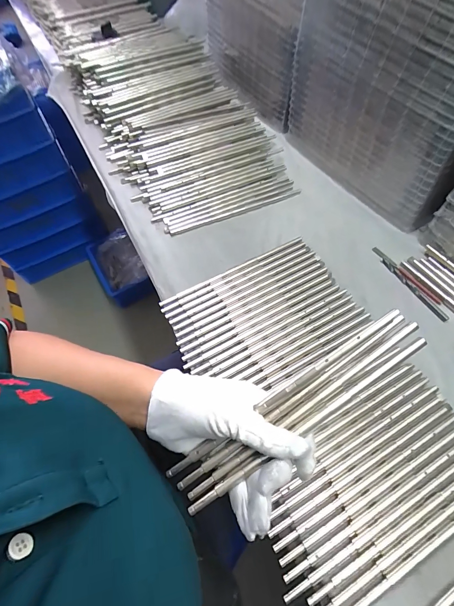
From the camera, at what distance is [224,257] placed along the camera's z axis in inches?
16.83

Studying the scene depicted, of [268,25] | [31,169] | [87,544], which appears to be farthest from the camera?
[31,169]

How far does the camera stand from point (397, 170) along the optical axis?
40.5 centimetres

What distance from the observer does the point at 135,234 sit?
454mm

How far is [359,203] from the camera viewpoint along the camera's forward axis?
0.472 metres

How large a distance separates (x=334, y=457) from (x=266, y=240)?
0.278 metres

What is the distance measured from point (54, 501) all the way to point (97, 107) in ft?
2.144

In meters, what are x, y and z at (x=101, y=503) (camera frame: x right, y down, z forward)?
(-0.074, 0.118, 0.183)

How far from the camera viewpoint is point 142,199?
50.1 centimetres

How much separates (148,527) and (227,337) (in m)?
0.202

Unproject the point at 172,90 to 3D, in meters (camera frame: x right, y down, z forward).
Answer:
(-0.101, -0.395, 0.576)

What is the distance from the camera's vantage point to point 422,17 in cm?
30.7

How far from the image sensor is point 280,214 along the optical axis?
0.470 meters

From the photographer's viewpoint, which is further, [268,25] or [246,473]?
[268,25]

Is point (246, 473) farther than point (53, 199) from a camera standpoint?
No

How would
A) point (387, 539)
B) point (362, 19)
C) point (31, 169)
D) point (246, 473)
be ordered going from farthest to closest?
point (31, 169) > point (362, 19) > point (387, 539) > point (246, 473)

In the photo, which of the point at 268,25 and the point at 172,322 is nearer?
the point at 172,322

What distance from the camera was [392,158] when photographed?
1.317 ft

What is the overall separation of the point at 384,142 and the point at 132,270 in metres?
0.999

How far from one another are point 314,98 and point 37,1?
0.926 meters

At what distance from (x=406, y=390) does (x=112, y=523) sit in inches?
11.36

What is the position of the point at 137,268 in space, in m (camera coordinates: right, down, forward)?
(-0.351, -0.136, 1.214)

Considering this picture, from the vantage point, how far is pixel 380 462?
0.286 metres
